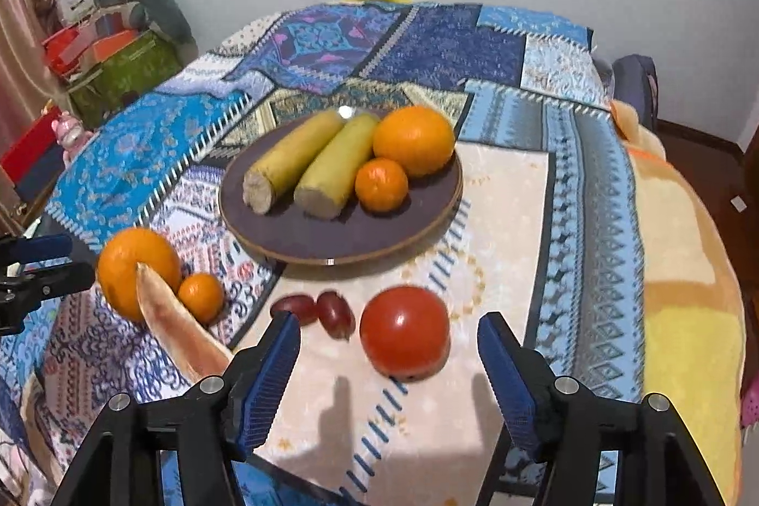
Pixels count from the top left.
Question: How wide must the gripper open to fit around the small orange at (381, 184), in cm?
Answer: 4

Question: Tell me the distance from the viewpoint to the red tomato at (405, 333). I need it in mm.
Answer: 157

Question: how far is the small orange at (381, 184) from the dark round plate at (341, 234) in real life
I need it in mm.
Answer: 44

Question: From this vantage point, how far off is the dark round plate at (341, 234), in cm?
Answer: 23

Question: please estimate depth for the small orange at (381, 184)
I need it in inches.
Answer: 9

